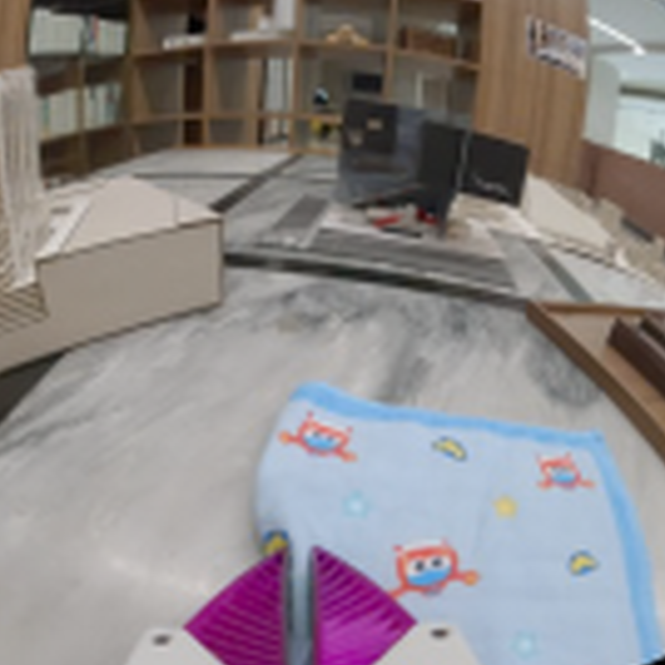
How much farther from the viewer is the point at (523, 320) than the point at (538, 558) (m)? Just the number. 0.267
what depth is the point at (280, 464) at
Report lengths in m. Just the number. 0.238
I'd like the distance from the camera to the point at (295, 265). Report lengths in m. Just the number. 0.510
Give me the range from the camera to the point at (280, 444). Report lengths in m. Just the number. 0.251
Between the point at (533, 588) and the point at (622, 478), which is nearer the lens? point at (533, 588)
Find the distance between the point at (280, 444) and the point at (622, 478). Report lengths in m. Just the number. 0.254
